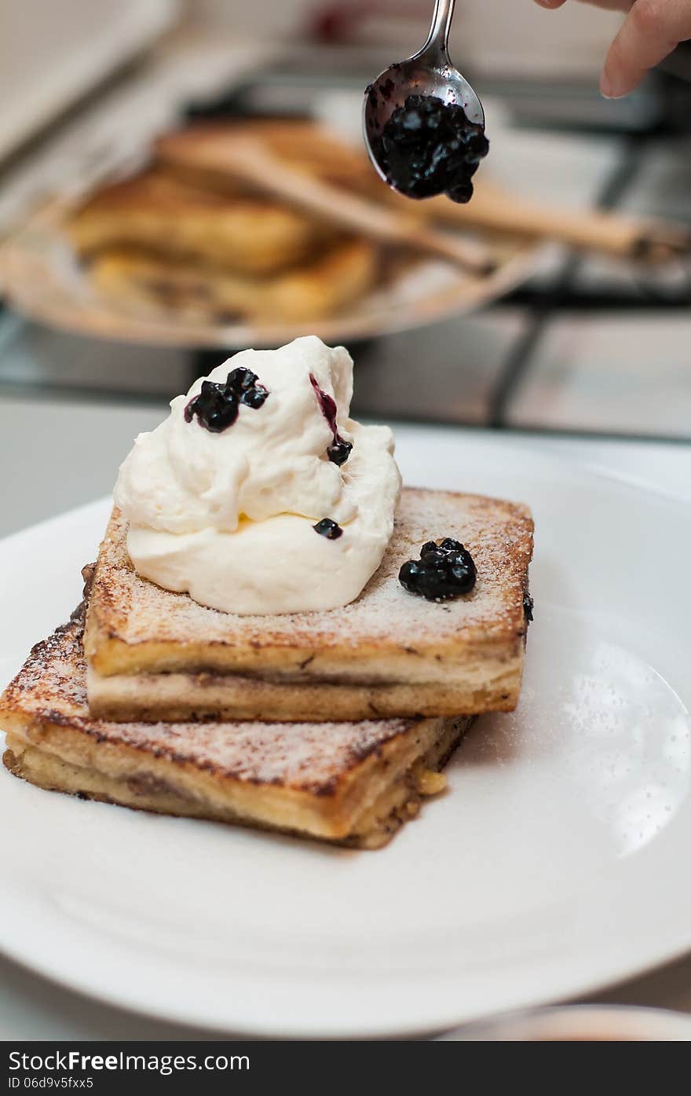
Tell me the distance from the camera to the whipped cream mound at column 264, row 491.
Roughly 43.7 cm.

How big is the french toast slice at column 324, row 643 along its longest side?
Roughly 10.4 cm.

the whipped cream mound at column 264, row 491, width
Roughly 7.1 cm.

